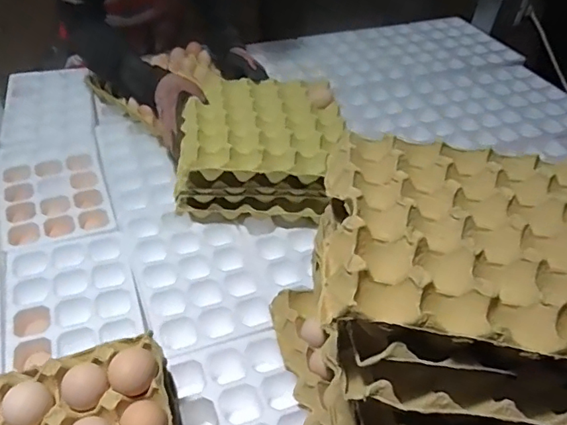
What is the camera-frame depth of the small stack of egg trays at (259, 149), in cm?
88.0
